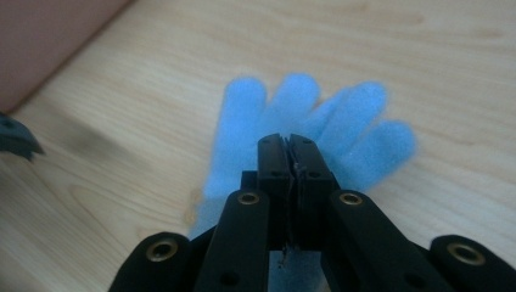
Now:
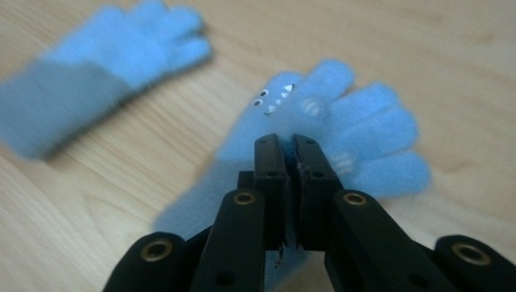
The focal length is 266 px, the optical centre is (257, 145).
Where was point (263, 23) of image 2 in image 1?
[451, 105]
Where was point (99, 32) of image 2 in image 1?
hidden
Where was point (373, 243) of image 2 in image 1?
on the gripper
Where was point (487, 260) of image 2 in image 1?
on the gripper
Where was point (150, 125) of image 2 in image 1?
hidden
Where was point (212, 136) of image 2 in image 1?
hidden
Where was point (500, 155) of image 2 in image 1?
out of view
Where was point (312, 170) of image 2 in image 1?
on the gripper
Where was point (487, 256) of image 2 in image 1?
on the gripper
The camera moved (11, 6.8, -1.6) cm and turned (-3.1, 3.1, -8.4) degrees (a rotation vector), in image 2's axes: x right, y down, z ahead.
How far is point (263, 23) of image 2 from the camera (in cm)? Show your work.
Match in image 1: (451, 105)
Lens distortion: small
With the camera's turn undone = (451, 105) rotated by (3.1, -3.1, 8.4) degrees = (436, 119)
Shift in x = 436 - 263 = 173 px
Pixels from centre = 436 - 257 = 179 px
Depth = (focal length × move right - pixels from centre × move ahead) / shift = (266 × 11 - 179 × (-1.6)) / 173 = (2926 - (-286.4)) / 173 = 3212.4 / 173 = 18.6 cm
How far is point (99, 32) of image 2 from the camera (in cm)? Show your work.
Match in image 1: hidden, so can't triangulate
Depth by eye ≈ 17.0 cm
